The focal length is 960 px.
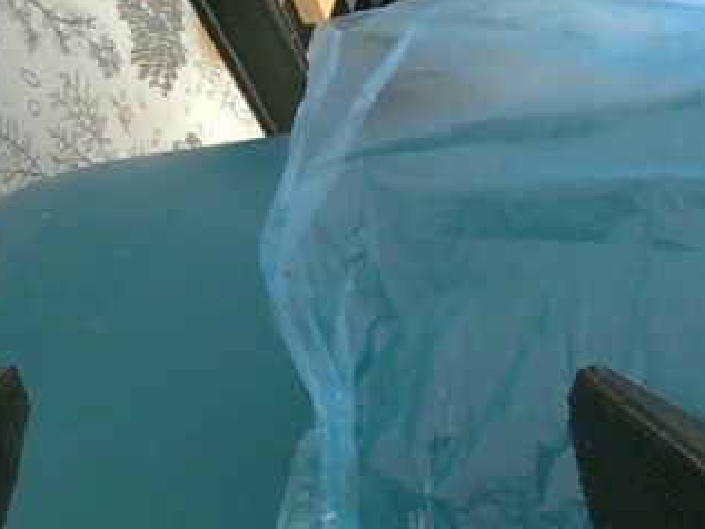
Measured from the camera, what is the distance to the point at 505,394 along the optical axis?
0.519 feet

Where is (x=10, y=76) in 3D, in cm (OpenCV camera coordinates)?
(-12.5, -6.8, 34.1)

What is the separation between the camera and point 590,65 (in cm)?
17.8

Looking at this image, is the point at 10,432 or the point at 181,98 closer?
the point at 10,432

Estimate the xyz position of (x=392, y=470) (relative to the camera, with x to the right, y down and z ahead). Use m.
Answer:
(0.006, 0.034, 0.158)

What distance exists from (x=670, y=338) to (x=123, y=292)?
122 millimetres

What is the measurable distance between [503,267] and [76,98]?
0.262 metres

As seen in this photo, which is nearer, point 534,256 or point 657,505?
point 657,505

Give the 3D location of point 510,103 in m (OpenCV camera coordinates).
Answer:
(0.029, -0.030, 0.176)

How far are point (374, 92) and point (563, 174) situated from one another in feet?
0.132

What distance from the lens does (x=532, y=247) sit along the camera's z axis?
166 mm

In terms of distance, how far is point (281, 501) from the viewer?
18.2 cm

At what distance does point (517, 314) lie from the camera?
162 mm

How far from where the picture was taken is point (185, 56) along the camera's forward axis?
1.511 ft

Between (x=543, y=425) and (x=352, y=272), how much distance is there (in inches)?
1.63

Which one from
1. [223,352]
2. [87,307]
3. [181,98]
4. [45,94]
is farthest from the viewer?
[181,98]

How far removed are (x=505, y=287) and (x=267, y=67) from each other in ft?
1.184

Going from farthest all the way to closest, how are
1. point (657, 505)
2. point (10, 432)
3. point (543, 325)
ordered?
point (543, 325) → point (10, 432) → point (657, 505)

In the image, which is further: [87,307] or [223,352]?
[87,307]

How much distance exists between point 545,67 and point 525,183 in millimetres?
25

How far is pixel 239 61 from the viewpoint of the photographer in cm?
50.0

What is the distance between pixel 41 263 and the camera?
238 mm

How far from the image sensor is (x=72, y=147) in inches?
14.81
